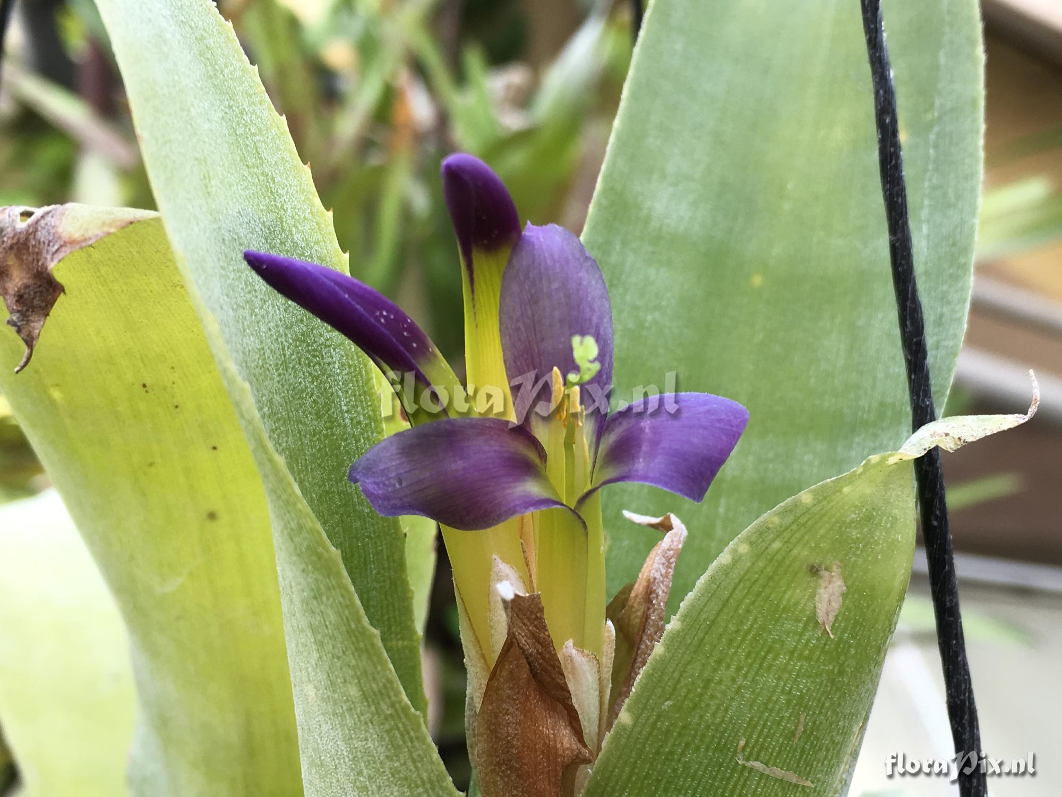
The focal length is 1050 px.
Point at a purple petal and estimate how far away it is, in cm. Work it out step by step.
Position in the image: (456, 473)
Edges: (350, 473), (544, 473)
Span in the image = 544 - 350 = 194 px
Real span ≈ 1.8 cm
Depth = focal length × real span / span in the image = 1050 × 1.8 / 194 = 9.7 cm
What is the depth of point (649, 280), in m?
0.144
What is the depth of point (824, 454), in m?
0.132
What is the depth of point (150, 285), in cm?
11.4
